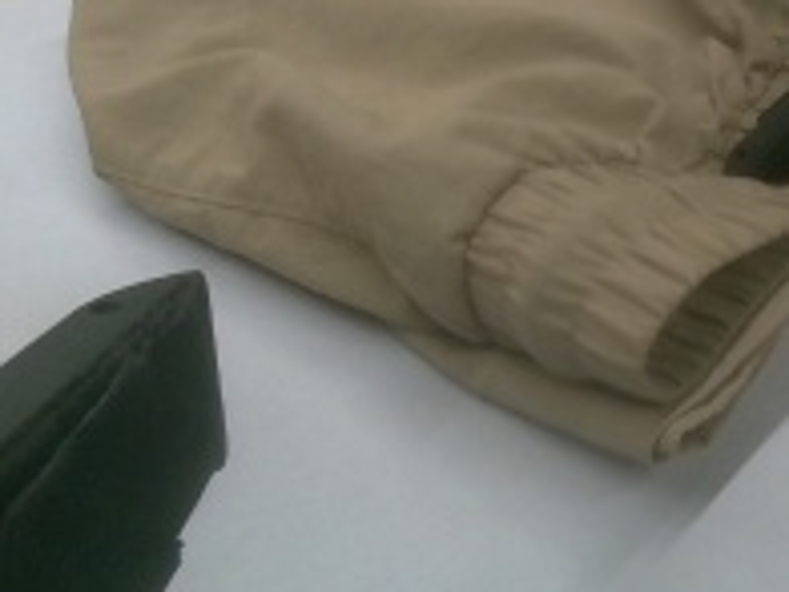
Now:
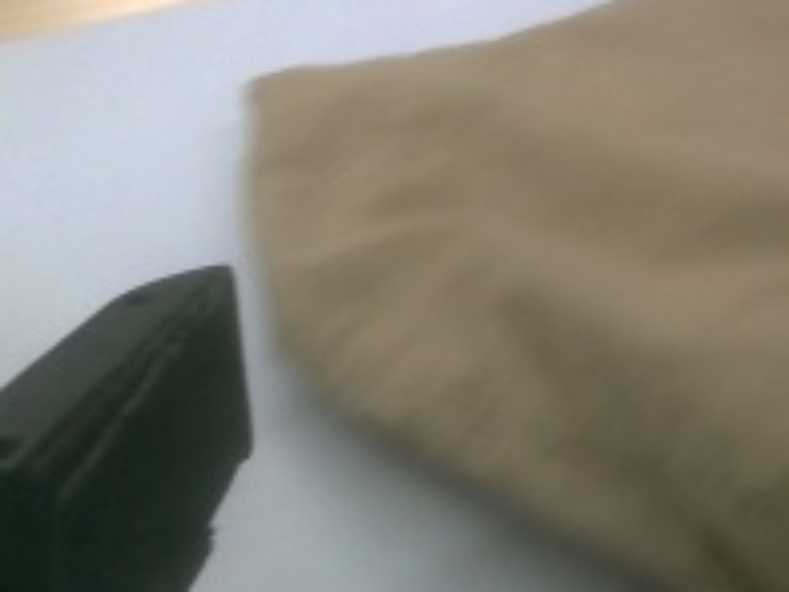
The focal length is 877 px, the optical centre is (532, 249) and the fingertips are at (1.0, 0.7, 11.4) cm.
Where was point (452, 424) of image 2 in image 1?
[233, 219]
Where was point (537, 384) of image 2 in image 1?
[293, 184]
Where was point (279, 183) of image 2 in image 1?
[97, 45]
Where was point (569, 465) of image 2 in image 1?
[315, 246]
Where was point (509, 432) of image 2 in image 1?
[273, 223]
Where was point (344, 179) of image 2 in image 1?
[156, 41]
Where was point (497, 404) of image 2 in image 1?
[265, 201]
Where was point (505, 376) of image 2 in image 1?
[270, 179]
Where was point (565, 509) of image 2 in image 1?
[315, 279]
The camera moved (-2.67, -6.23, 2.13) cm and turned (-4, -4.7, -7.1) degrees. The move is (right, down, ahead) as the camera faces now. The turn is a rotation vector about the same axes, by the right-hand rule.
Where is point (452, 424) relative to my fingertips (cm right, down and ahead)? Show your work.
Match in image 1: (233, 219)
Lens distortion: small
Corrected for the turn = (233, 219) rotated by (4, 4.7, 7.1) degrees = (319, 127)
Shift in y = 127 - 424 = -297 px
Pixels from centre = 127 - 249 = -122 px
Depth = (focal length * move down - pixels from centre * move ahead) / shift = (877 * (-6.23) - (-122) * 2.13) / (-297) = (-5463.71 - (-259.86)) / (-297) = -5203.85 / (-297) = 17.5 cm
Right of the camera = (x - centre x) * depth / focal length = (452 - 532) * 17.5 / 877 = -1.6 cm
Down from the camera = (y - centre y) * depth / focal length = (424 - 249) * 17.5 / 877 = 3.5 cm
From the fingertips = (right, down, depth) - fingertips = (-1.6, 3.5, 17.5) - (1.0, 0.7, 11.4) = (-2.6, 2.8, 6.1) cm
Between the fingers? no
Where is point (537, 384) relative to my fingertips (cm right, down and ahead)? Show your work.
Match in image 1: (293, 184)
Lens distortion: small
Corrected for the turn = (293, 184) rotated by (4, 4.7, 7.1) degrees = (380, 99)
Shift in y = 99 - 384 = -285 px
Pixels from centre = 99 - 249 = -150 px
Depth = (focal length * move down - pixels from centre * move ahead) / shift = (877 * (-6.23) - (-150) * 2.13) / (-285) = (-5463.71 - (-319.5)) / (-285) = -5144.21 / (-285) = 18.0 cm
Right of the camera = (x - centre x) * depth / focal length = (537 - 532) * 18.0 / 877 = 0.1 cm
Down from the camera = (y - centre y) * depth / focal length = (384 - 249) * 18.0 / 877 = 2.8 cm
From the fingertips = (right, down, depth) - fingertips = (0.1, 2.8, 18.0) - (1.0, 0.7, 11.4) = (-0.9, 2.1, 6.6) cm
Between the fingers? no
